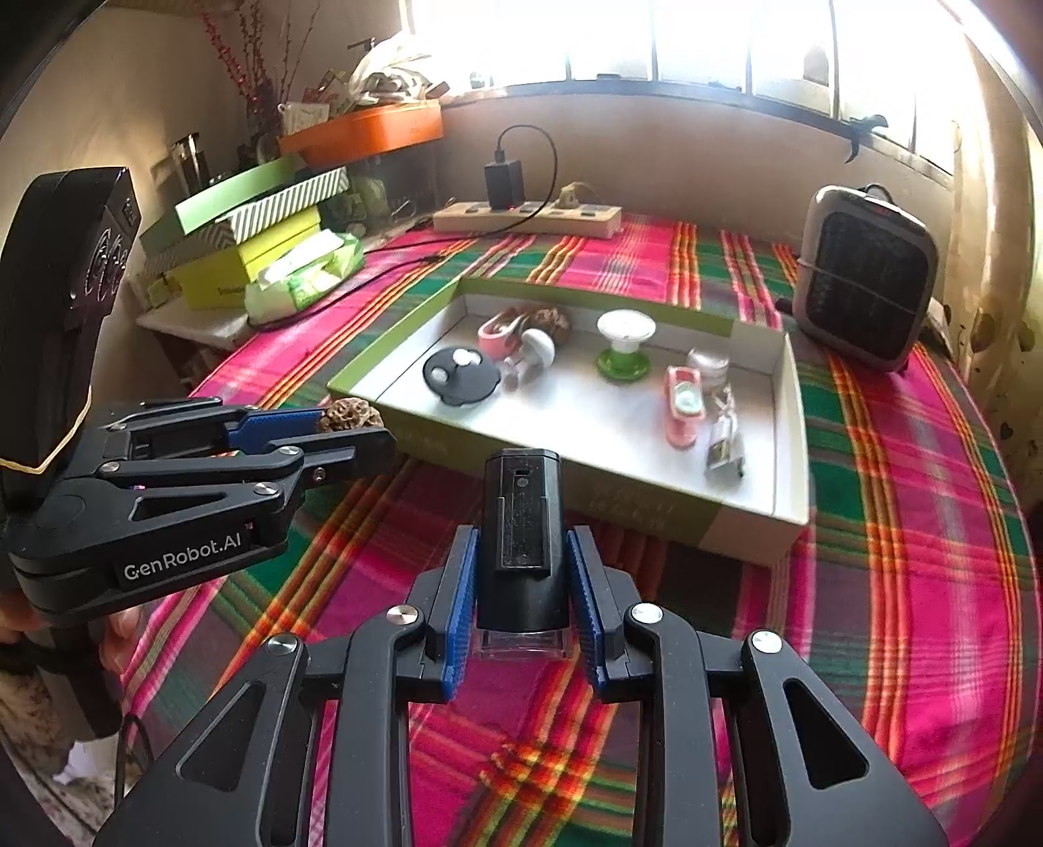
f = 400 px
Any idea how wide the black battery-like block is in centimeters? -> 2.3
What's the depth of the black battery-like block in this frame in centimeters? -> 11.1
